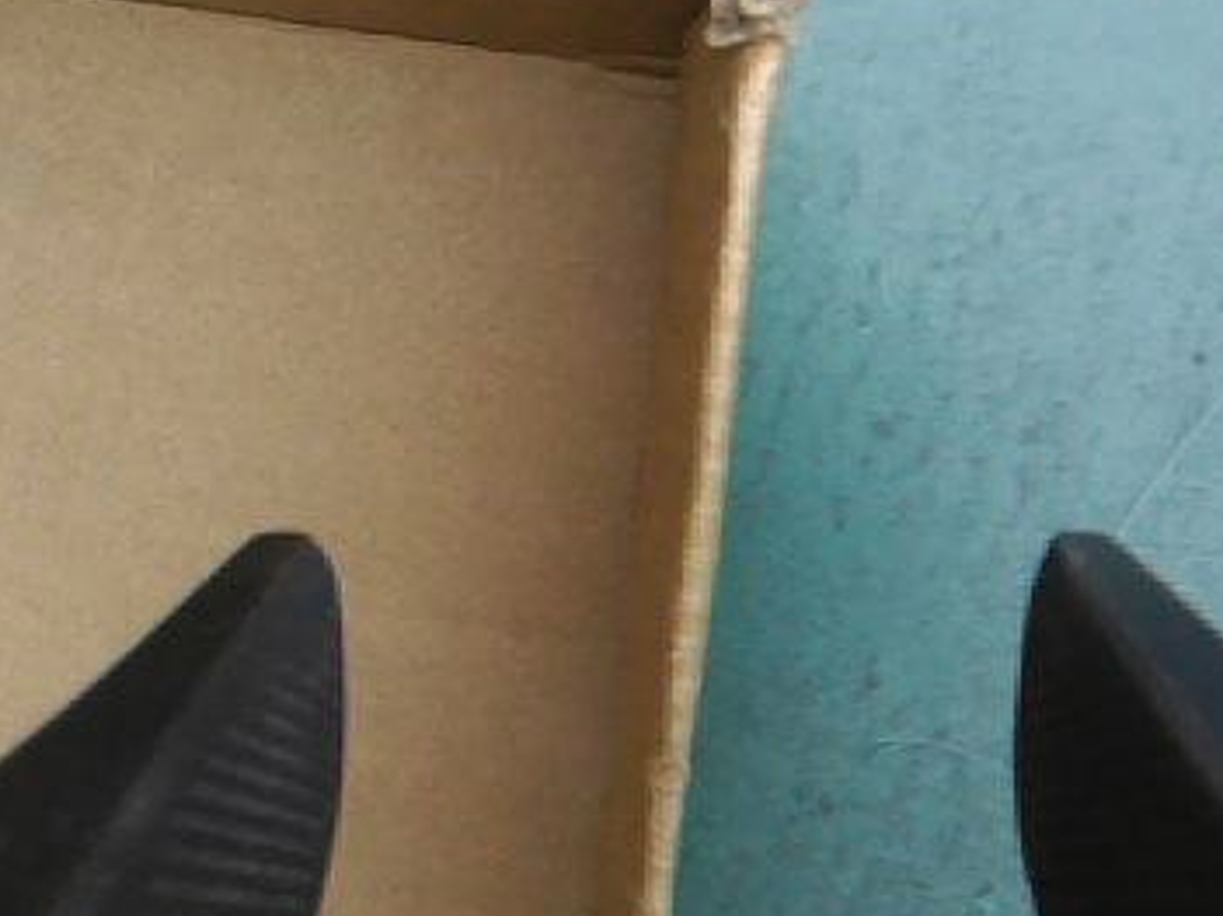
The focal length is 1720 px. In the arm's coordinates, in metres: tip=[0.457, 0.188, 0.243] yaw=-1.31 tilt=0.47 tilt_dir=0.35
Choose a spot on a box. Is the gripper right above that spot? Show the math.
Box: at (78, 182)
Spot straight below the gripper: (701, 511)
Offset right in the picture: about -0.101 m
Offset up in the picture: about 0.051 m
Picture right, in the arm's axes = (cos(yaw), sin(yaw)) = (cos(-1.31), sin(-1.31)) = (0.258, -0.966)
Picture up, in the arm's axes = (-sin(yaw), cos(yaw)) = (0.966, 0.258)
Move = offset right * picture right + offset up * picture up = -0.101 * (0.258, -0.966) + 0.051 * (0.966, 0.258) = (0.023, 0.111) m
Goal = tip + move = (0.457, 0.188) + (0.023, 0.111) = (0.480, 0.299) m
Distance to move = sqrt(0.023^2 + 0.111^2) = 0.113 m
Lined up (within 0.02 m)? 0.113 >= 0.02, so no
